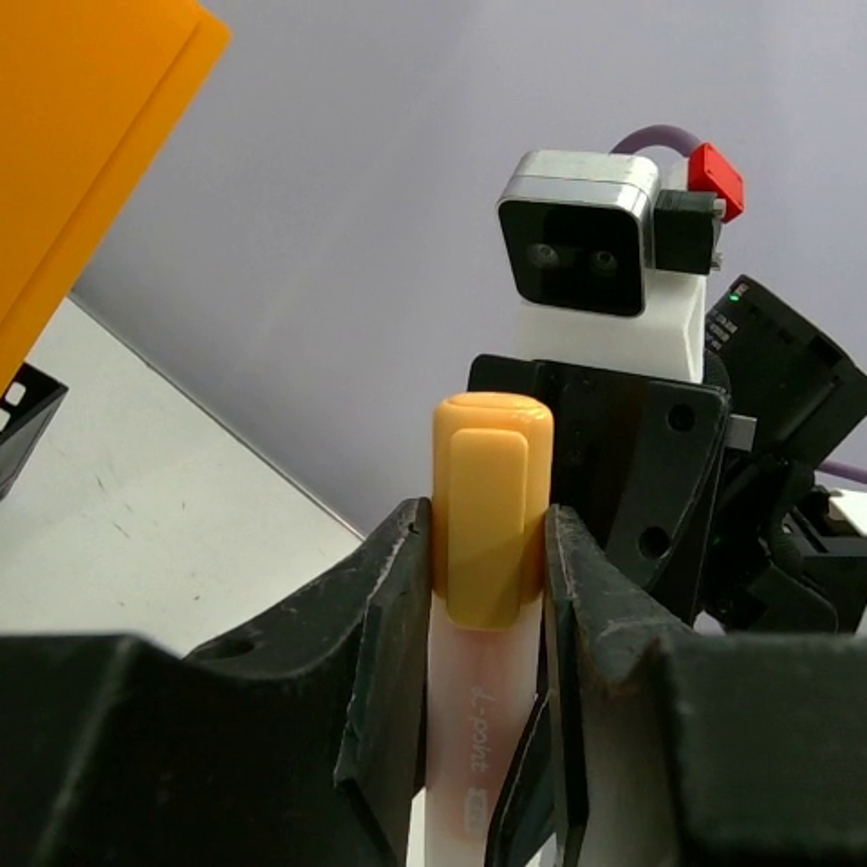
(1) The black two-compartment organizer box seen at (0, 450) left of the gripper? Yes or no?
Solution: Yes
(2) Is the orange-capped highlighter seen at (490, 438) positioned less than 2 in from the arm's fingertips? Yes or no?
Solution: Yes
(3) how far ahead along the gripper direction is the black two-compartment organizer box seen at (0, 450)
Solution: 5.3 in more.
